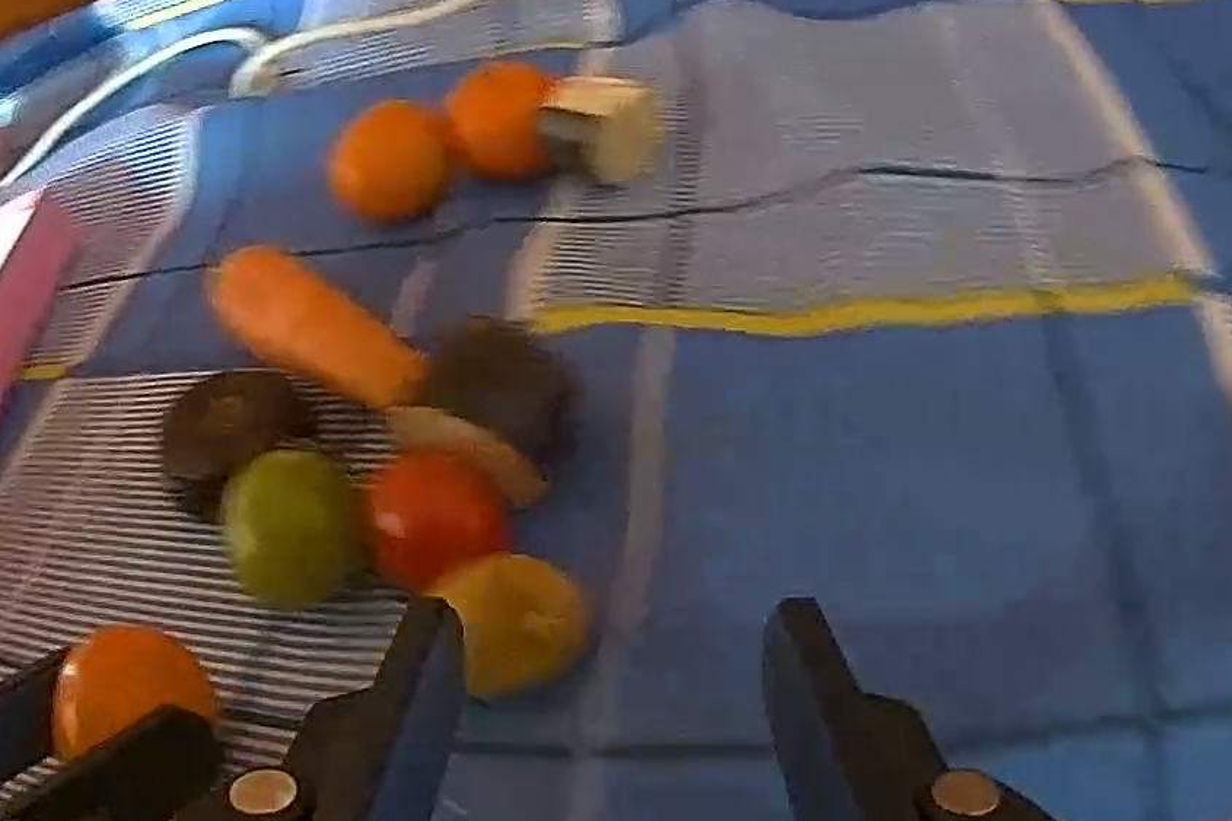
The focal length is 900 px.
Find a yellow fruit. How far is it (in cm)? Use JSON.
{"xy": [519, 620], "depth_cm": 15.0}
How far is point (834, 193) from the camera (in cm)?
23.3
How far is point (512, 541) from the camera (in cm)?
18.3
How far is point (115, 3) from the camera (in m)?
0.468
